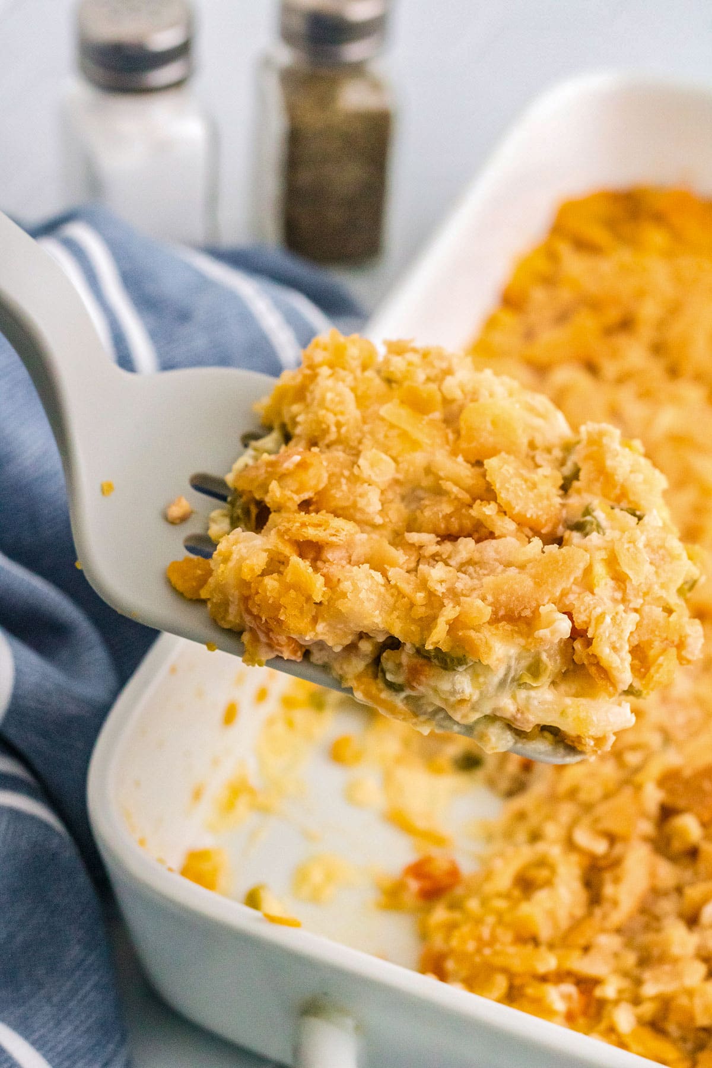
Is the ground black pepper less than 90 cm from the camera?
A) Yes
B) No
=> A
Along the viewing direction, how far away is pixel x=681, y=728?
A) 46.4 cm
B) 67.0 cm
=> A
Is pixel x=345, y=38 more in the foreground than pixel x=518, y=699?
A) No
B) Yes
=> A
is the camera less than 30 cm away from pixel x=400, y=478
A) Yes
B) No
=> B
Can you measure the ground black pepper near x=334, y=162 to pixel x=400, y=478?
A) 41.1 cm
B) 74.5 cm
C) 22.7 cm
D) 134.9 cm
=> C
